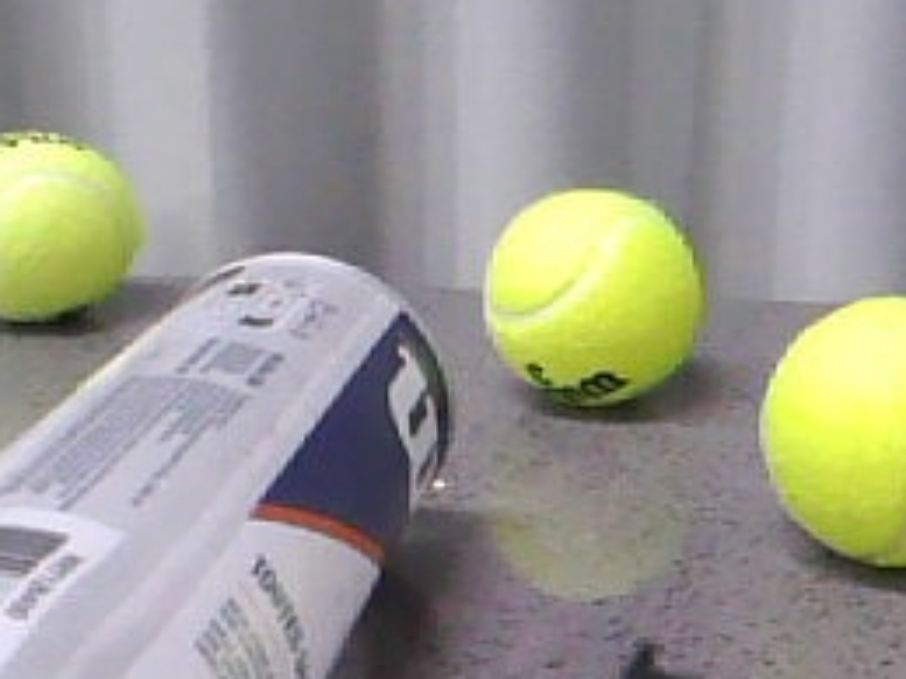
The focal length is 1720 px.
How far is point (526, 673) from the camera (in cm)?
36.7
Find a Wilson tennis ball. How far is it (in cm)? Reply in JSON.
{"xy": [589, 278], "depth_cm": 51.0}
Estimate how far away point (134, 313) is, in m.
0.623
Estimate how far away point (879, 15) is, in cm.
63.5
